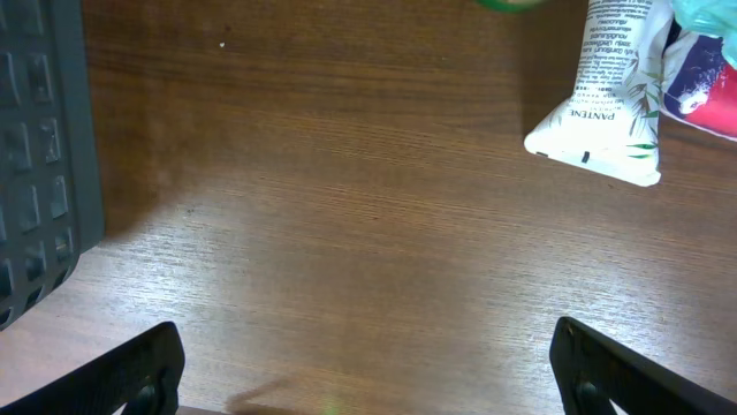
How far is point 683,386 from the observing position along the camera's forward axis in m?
0.06

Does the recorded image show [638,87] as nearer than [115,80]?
Yes

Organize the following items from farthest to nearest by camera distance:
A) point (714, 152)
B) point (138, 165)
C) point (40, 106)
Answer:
point (138, 165)
point (714, 152)
point (40, 106)

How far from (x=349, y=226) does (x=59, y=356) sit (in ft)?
1.04

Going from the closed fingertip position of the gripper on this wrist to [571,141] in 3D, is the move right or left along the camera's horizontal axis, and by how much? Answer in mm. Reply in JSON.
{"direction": "right", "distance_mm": 119}

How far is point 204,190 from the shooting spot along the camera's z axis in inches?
11.24

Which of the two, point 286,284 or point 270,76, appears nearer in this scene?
point 270,76

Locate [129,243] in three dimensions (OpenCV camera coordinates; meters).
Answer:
(-0.199, 0.029, 0.307)

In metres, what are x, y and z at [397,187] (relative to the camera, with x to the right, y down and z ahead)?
(0.020, -0.015, 0.271)

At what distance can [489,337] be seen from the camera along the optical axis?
11.93 inches

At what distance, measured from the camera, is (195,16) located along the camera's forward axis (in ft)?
0.81

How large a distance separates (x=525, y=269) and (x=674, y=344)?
135 mm

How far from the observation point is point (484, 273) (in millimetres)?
286

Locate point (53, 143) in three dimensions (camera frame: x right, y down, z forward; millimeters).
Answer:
(-197, -40, 230)

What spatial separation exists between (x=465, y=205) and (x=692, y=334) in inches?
8.12

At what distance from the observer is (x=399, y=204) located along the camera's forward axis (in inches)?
10.82

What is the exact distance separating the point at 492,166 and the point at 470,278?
3.47 inches

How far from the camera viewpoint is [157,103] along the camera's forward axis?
0.27 m

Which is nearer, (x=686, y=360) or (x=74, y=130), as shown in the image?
(x=74, y=130)

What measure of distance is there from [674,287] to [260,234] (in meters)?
0.32

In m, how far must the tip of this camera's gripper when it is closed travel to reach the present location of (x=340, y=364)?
0.25

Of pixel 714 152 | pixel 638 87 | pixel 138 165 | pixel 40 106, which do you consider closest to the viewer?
pixel 638 87

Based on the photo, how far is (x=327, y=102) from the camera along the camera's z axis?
0.26 meters

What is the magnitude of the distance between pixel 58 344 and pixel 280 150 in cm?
29.6

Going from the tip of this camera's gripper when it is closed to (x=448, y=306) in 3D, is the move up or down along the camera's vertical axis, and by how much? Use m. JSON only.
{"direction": "down", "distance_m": 0.044}

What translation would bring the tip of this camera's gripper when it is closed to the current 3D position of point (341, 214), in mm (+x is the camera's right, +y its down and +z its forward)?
(-20, -29, 186)

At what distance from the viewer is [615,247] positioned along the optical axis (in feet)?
0.88
